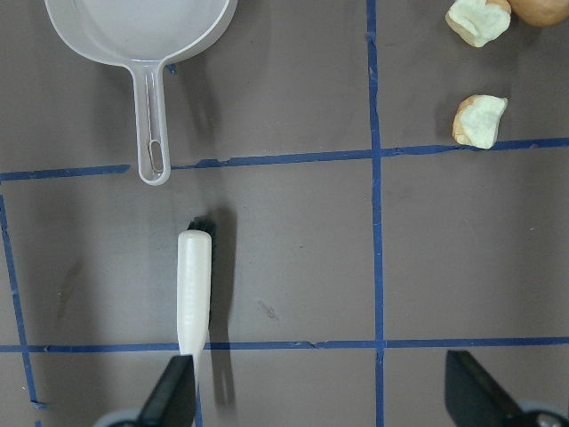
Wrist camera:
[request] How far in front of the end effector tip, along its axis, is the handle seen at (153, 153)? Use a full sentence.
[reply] To be level with the handle seen at (153, 153), the gripper must still advance 0.286 m.
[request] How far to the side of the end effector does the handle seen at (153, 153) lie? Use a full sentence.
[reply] The lateral shift required before the jaws line up with the handle seen at (153, 153) is 0.153 m to the left.
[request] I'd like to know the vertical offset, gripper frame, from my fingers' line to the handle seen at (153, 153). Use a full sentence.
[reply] The TCP, moving up or down in the tool frame to center on the handle seen at (153, 153), needs to go 0.090 m up.
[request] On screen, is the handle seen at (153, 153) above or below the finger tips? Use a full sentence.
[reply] In the camera image, the handle seen at (153, 153) is above the finger tips.
